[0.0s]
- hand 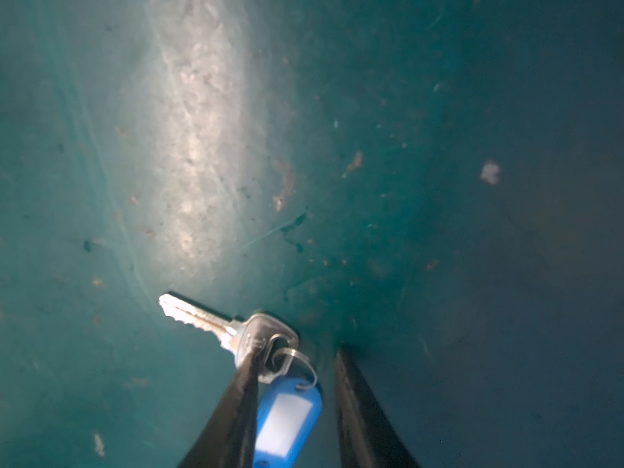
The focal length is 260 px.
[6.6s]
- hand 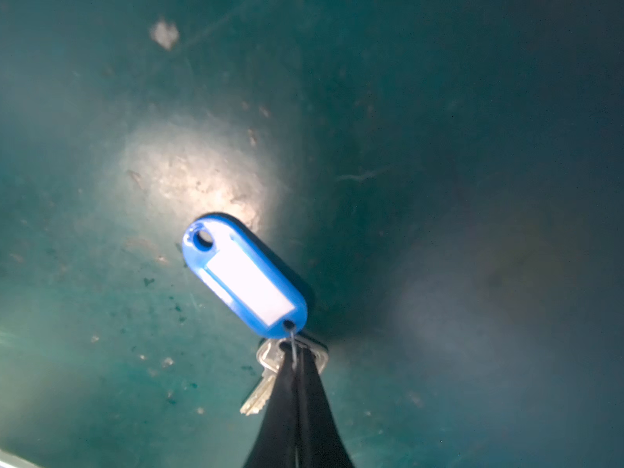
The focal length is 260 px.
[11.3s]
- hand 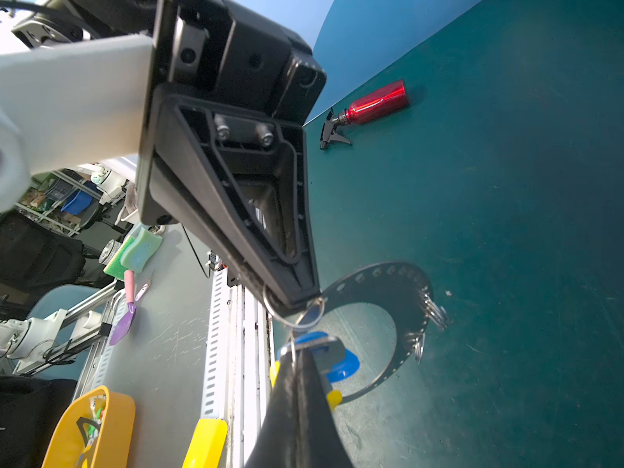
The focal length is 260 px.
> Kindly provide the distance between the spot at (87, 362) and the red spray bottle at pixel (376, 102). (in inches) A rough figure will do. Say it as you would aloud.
Thirty-seven inches
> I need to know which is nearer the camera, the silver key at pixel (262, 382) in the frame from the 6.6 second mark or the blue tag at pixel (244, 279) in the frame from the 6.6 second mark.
The blue tag
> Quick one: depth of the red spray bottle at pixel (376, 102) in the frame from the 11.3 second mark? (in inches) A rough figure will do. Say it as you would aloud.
Twenty inches
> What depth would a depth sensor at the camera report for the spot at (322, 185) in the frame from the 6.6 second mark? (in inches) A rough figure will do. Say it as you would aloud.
Three inches
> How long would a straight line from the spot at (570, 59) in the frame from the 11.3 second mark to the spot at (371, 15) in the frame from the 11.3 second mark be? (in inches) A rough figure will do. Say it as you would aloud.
Fourteen inches
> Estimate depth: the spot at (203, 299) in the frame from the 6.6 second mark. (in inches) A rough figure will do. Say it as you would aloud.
Four inches
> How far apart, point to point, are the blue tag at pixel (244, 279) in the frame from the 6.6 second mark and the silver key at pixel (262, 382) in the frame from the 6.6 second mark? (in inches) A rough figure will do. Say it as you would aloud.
Two inches
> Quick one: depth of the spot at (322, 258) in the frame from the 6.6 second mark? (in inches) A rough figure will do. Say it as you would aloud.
Three inches
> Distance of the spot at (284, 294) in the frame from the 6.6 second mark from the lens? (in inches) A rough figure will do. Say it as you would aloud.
Three inches
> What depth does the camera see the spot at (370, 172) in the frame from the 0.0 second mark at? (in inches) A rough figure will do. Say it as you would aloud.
Three inches
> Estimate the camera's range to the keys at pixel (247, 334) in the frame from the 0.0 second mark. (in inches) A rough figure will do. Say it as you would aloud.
Four inches
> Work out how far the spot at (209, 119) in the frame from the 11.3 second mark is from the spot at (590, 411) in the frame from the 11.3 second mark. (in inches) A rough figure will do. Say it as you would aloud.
Fourteen inches
